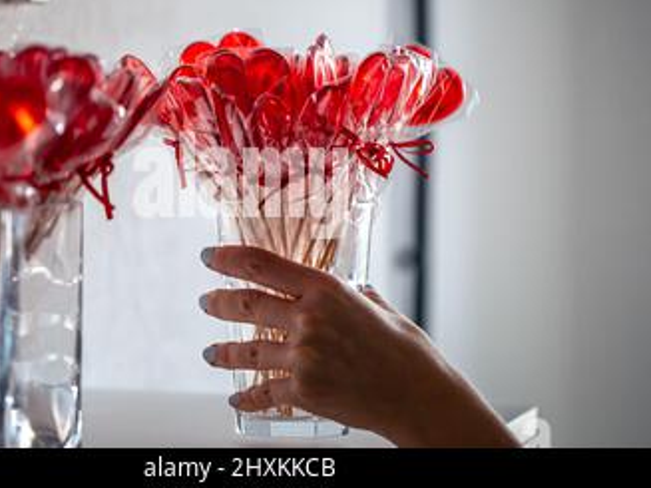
Find the distance between the red lollipop cluster in vase at 299,160 and the camera. I need it in centimeters. Round it. Number only. -> 129
What's the z-distance of the glass vase at 40,325 from the camera? I need it in centimeters. Round it. Number only. -> 111
how far away is the spot at 36,30 from the camera in this shot
I need it in centimeters. Round it. Number only. -> 171
So how far away from us is the spot at 365,375 in this picture? I need it in centimeters. Round it. Number only. -> 124
